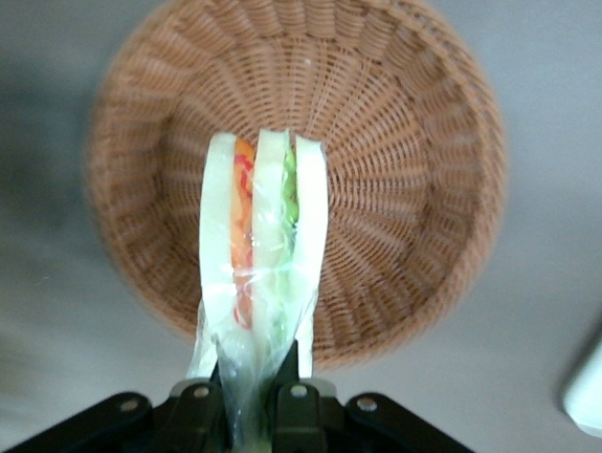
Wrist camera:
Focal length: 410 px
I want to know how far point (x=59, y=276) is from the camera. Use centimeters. 36.5
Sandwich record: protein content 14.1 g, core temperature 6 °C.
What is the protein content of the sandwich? The sandwich has a protein content of 14.1 g.
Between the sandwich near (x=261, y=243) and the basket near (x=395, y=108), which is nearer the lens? sandwich
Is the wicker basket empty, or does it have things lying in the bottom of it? The wicker basket is empty, with nothing lying in the bottom of it.
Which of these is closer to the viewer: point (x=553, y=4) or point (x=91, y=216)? point (x=553, y=4)
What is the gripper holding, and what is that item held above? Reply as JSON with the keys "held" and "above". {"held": "sandwich", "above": "wicker basket"}
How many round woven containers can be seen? Just one
